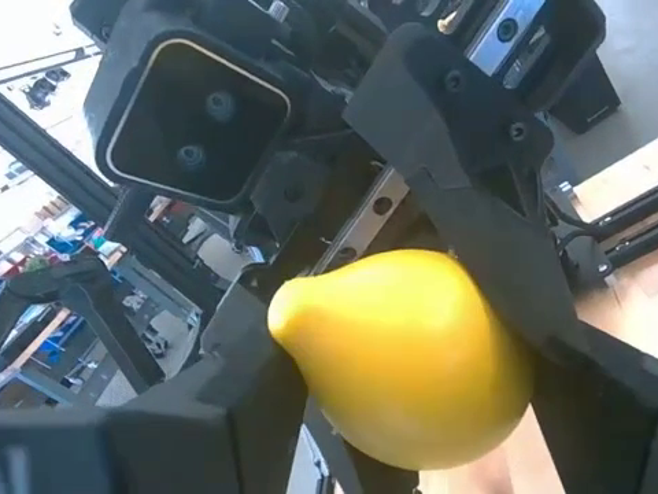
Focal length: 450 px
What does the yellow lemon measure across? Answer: around 3.8 centimeters
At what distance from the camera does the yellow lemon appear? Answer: around 8.1 centimeters
